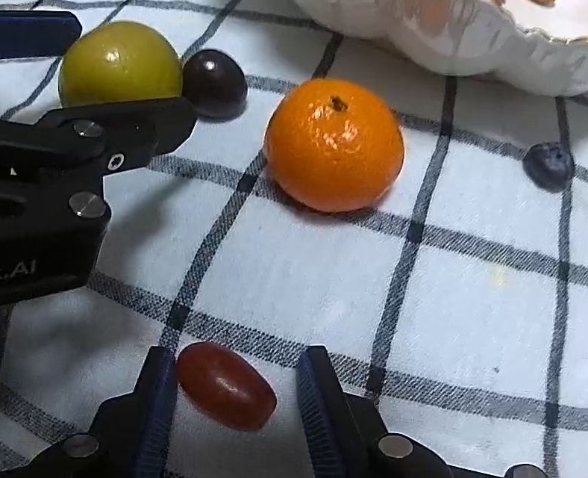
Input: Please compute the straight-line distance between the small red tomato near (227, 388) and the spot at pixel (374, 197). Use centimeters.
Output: 7.5 cm.
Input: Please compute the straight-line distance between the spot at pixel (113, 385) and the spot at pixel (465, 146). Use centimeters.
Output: 15.9 cm.
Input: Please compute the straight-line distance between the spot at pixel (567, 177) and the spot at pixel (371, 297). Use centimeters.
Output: 9.9 cm.
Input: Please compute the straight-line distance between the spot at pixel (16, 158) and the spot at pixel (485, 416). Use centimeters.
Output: 14.3 cm.
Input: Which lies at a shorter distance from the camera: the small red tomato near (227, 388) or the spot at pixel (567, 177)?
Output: The small red tomato near (227, 388).
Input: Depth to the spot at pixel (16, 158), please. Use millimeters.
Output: 81 mm.
